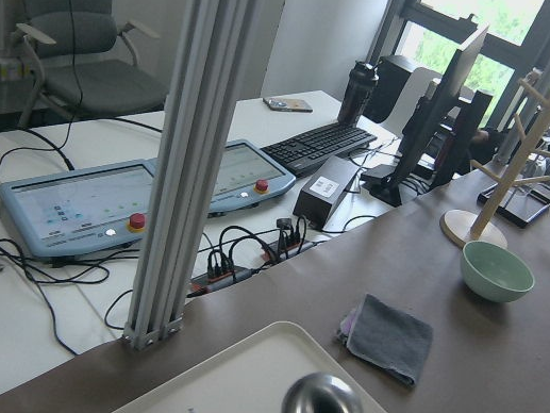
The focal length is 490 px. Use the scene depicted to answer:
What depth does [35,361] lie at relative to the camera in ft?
2.244

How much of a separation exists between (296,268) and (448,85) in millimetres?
485

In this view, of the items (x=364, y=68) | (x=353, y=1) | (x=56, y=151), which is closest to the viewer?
(x=56, y=151)

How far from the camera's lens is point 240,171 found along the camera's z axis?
116.8 cm

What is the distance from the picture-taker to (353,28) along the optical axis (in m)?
2.792

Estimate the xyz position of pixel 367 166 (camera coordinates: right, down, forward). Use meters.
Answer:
(0.269, -0.116, 1.427)

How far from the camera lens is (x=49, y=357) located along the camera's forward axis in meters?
0.695

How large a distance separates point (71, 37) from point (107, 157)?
1293 millimetres

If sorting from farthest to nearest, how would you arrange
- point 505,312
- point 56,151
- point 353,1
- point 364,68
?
point 353,1, point 364,68, point 56,151, point 505,312

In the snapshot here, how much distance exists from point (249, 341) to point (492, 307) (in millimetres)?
469

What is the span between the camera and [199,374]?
23.76 inches

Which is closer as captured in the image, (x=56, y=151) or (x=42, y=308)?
(x=42, y=308)

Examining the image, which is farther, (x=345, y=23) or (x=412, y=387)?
(x=345, y=23)

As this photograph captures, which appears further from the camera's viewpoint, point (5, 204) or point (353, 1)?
point (353, 1)

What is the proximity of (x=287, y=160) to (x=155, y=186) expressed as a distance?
0.815 meters

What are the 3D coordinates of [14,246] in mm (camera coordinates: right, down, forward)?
(-438, 67, 844)

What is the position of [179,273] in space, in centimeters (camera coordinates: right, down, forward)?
(-11.0, 7.7, 57.7)

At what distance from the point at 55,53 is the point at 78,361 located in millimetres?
1912

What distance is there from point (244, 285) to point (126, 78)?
70.22 inches

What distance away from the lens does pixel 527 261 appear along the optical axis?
1.034m

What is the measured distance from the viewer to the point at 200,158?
48.8 cm

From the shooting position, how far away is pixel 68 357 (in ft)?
2.304

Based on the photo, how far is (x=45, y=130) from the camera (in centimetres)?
115.0
